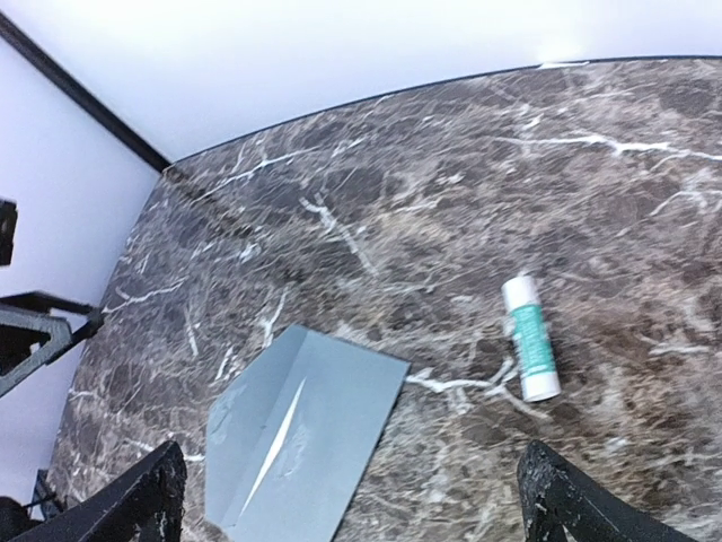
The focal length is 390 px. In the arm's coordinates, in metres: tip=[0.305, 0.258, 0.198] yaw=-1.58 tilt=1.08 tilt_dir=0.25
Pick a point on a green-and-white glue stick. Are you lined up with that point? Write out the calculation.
Green-and-white glue stick: pixel (539, 381)
Spot straight below the gripper: (473, 477)
Error right in the image ~ 0.055 m
Error up in the image ~ 0.056 m
Image right, in the arm's axes = (cos(yaw), sin(yaw)) = (cos(-1.58), sin(-1.58)) = (-0.009, -1.000)
Image up, in the arm's axes = (-sin(yaw), cos(yaw)) = (1.000, -0.009)
Move = error right * image right + error up * image up = 0.055 * (-0.009, -1.000) + 0.056 * (1.000, -0.009) = (0.056, -0.056) m
Goal = tip + move = (0.305, 0.258) + (0.056, -0.056) = (0.361, 0.202) m
Distance to move = sqrt(0.056**2 + (-0.056)**2) = 0.079 m
Lined up (within 0.02 m)? 0.079 >= 0.02, so no
